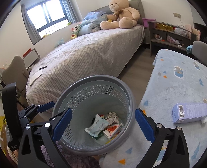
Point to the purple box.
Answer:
[190, 113]

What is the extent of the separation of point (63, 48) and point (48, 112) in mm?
749

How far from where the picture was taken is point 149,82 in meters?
0.24

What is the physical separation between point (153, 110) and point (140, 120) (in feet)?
0.38

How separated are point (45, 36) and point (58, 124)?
2049mm

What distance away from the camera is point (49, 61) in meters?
0.59

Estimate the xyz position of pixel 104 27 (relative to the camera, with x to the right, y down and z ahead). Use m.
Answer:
(0.023, -0.919, 1.053)

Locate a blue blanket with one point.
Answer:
[175, 84]

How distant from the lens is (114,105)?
1.141 ft

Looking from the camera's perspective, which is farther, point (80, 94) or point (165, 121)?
point (80, 94)

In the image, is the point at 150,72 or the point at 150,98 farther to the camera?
the point at 150,72

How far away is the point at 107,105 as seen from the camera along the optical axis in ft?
1.24

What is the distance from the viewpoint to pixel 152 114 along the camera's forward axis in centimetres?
16.6

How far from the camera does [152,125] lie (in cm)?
6.7

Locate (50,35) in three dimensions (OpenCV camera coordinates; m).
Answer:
(-1.192, -1.115, 1.264)

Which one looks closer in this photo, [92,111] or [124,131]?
[124,131]

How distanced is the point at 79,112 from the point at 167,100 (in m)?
0.35

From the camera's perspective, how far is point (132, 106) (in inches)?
6.57

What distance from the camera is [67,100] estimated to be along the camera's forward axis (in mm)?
291
